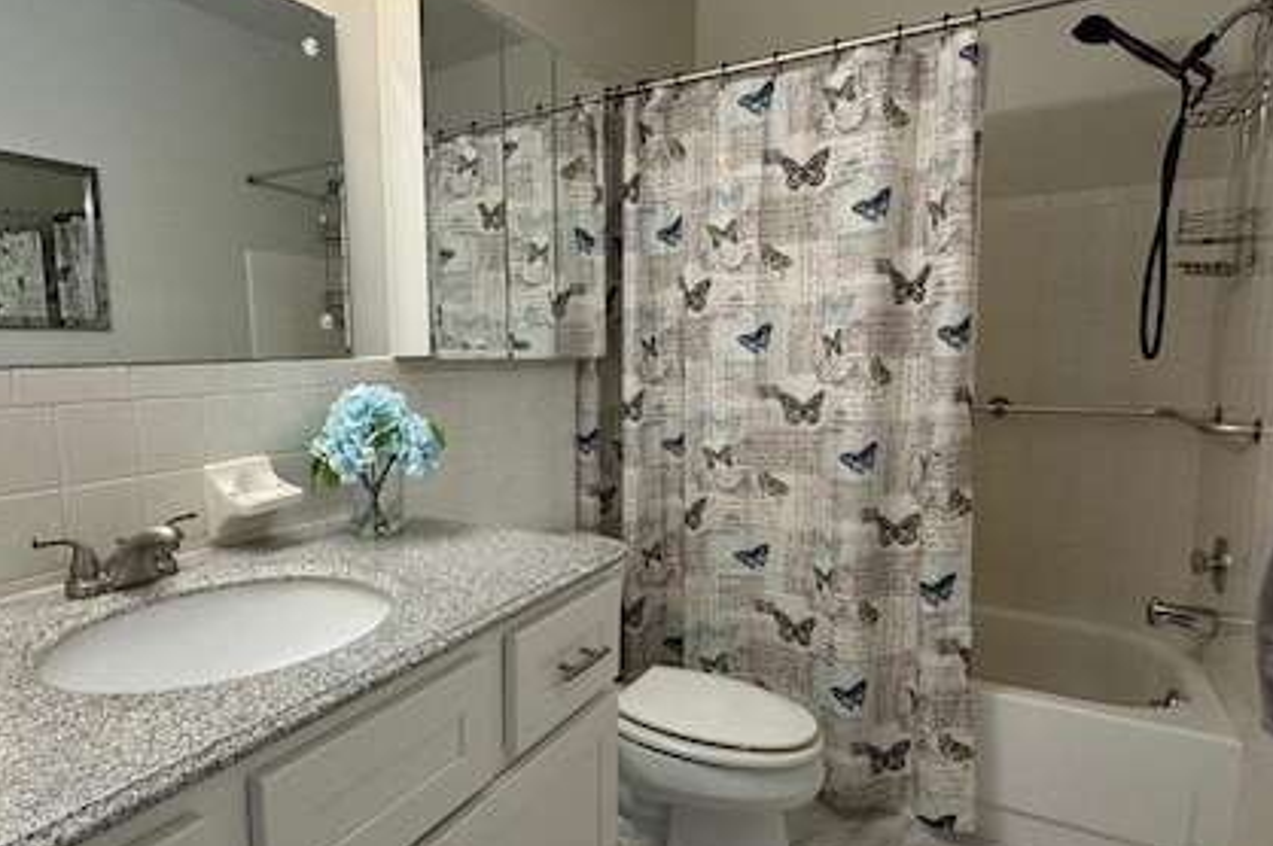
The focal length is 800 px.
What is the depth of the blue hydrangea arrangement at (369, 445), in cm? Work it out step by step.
Edge pixels: (310, 446), (444, 446)
Real size ≈ 21.3 cm
Size in pixels = 444 - 310 = 134 px
Depth = focal length * real size / size in pixels = 800 * 21.3 / 134 = 127.2 cm
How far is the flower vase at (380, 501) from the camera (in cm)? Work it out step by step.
Edge pixels: (387, 469), (387, 537)
Real size ≈ 11.4 cm
Size in pixels = 537 - 469 = 68 px
Depth = focal length * real size / size in pixels = 800 * 11.4 / 68 = 134.1 cm
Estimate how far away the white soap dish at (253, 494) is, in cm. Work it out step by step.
Edge pixels: (204, 498), (305, 498)
Real size ≈ 15.3 cm
Size in pixels = 305 - 204 = 101 px
Depth = focal length * real size / size in pixels = 800 * 15.3 / 101 = 121.2 cm
